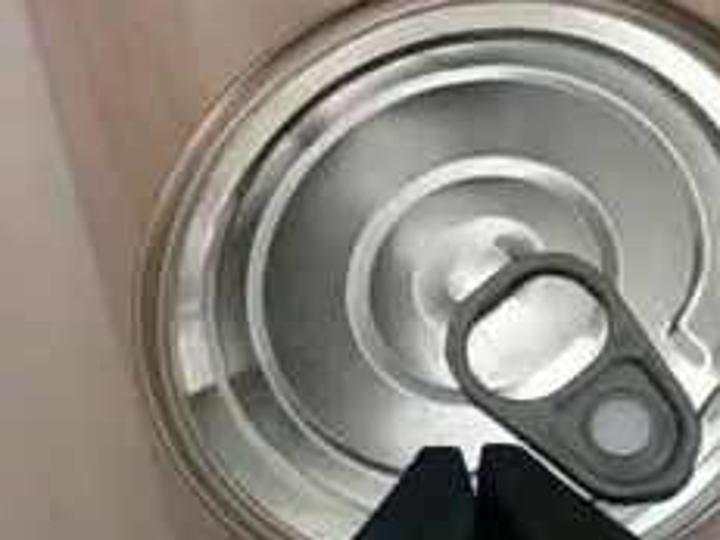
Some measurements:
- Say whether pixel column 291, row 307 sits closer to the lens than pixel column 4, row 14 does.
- Yes.
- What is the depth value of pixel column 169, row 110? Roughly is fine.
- I'd estimate 8in.
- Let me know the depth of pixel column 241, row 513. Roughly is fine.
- About 5in from the camera.
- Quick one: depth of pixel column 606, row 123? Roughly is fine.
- The depth is 5in.
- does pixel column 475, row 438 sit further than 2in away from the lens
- Yes.
